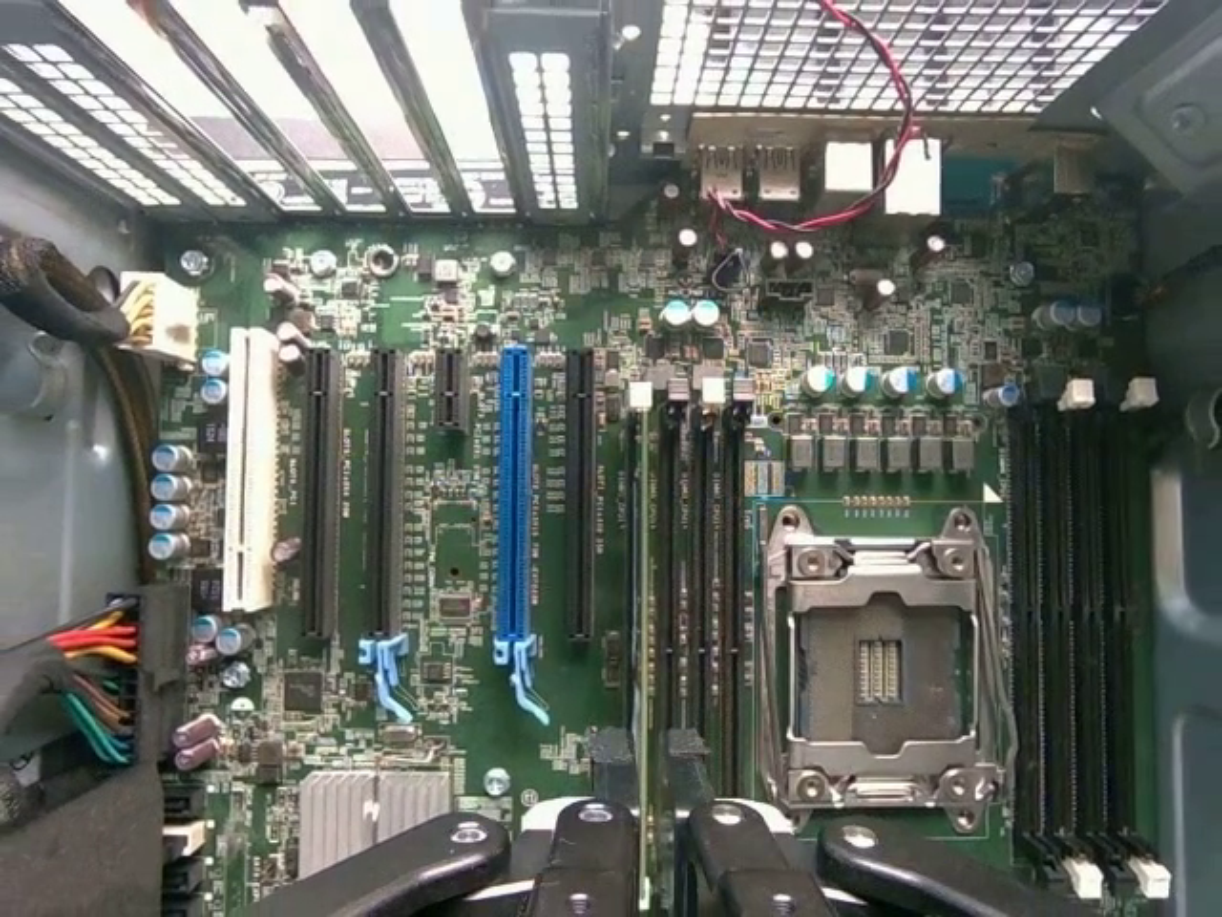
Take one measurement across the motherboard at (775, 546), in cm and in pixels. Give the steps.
Physical size ≈ 31.7 cm
Edge pixels: (165, 565), (1138, 535)
Size in the image = √((1138 - 165)² + (565 - 535)²) = 973 px
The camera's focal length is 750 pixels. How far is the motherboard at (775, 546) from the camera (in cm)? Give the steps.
Distance = focal length × physical size / size in the image = 750 × 31.7 / 973 = 24.4 cm
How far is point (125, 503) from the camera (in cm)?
23.6
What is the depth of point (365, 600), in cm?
23.9
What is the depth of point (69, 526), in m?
0.213
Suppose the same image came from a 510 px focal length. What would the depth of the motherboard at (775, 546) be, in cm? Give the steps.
Distance = focal length × physical size / size in the image = 510 × 31.7 / 973 = 16.6 cm
